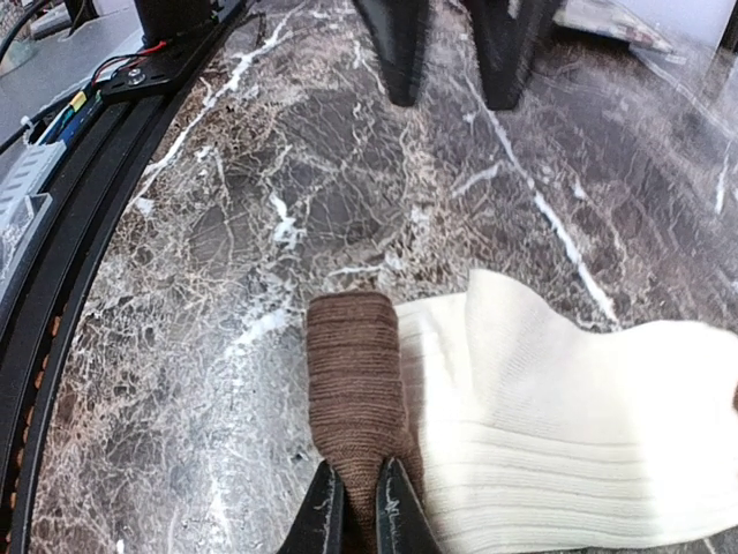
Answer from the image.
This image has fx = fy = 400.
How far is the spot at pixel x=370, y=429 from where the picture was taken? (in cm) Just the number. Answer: 8.8
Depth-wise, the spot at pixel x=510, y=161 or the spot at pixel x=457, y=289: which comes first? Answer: spot at pixel x=457, y=289
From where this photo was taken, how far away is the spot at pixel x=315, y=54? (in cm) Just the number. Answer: 24.6
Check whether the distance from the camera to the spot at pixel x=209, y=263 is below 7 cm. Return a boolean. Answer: False
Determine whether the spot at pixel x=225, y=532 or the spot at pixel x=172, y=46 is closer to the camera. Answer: spot at pixel x=225, y=532
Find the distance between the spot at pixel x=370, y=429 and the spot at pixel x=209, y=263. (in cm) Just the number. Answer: 9.4
